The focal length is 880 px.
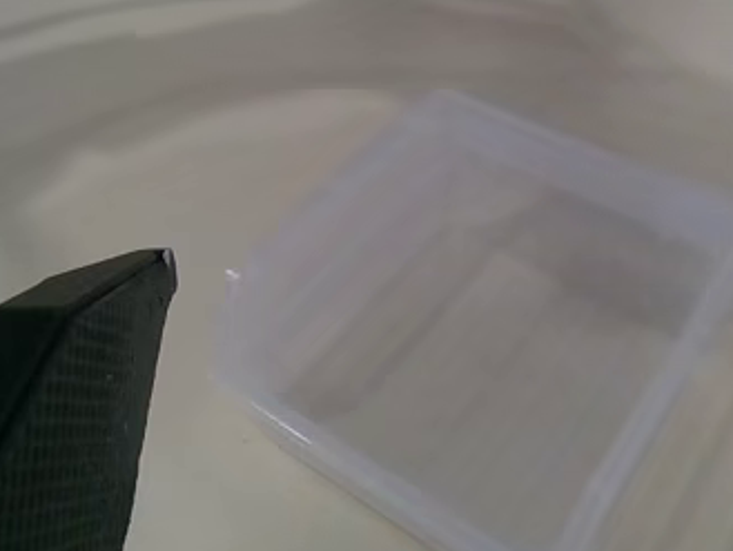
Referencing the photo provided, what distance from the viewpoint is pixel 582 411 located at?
0.237 meters

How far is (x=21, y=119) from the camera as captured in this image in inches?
13.18

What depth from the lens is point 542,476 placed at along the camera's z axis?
0.224 metres

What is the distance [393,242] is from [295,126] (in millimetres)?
68

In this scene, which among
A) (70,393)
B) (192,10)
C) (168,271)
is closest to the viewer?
(70,393)

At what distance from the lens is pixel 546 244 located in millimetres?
277

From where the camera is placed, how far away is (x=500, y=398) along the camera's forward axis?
0.241 metres

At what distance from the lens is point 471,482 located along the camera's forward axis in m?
0.223

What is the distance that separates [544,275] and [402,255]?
1.76 inches

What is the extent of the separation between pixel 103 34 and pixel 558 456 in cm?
26.1

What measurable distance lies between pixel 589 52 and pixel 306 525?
0.727 ft

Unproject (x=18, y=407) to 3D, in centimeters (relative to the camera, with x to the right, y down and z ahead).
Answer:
(-2.6, 1.0, 6.7)

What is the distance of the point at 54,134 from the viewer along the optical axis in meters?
0.327

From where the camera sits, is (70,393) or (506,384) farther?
(506,384)

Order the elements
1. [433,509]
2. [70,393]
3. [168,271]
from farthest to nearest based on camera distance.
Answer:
1. [433,509]
2. [168,271]
3. [70,393]

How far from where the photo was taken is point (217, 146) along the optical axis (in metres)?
0.317

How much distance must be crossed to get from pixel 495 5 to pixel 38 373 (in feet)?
1.102

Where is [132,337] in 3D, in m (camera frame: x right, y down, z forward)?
(-0.023, 0.006, 0.089)

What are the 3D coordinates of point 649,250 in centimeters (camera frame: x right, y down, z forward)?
(8.9, -0.8, 27.2)

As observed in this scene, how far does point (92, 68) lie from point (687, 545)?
278mm

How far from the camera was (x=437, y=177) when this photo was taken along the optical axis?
0.298m
